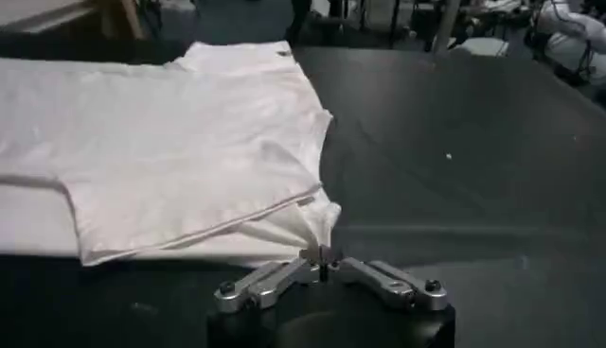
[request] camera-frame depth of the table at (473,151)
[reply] Around 331 mm.
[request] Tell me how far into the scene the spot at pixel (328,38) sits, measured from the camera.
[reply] Around 1420 mm.
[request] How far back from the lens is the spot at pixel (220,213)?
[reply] Around 233 mm.
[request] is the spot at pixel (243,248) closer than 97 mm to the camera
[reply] No.
